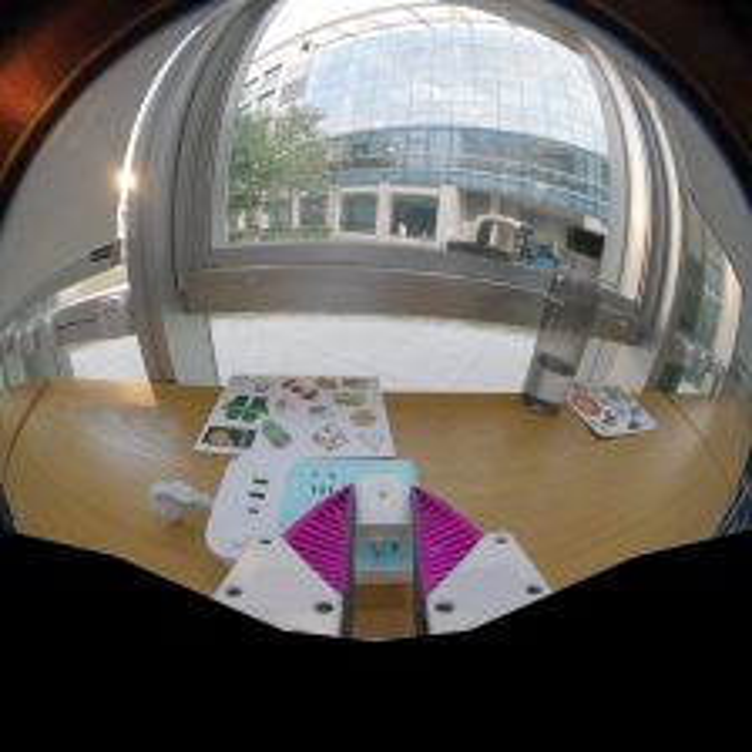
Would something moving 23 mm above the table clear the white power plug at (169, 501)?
no

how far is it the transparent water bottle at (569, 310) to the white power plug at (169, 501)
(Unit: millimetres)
443

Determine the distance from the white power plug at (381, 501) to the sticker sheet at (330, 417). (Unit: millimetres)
194

